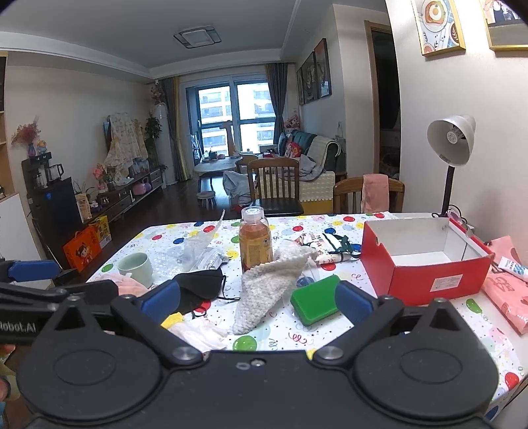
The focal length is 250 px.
Were the open red box at <425, 280> exchanged with an item placed at the very middle of the picture, in which direction, left or right, would the item be carried? right
Which side, left or right, should the arm veer to avoid clipping the open red box at <425, 280>? left
Would moving the gripper rightward in the image take it from the green sponge toward the black mask? no
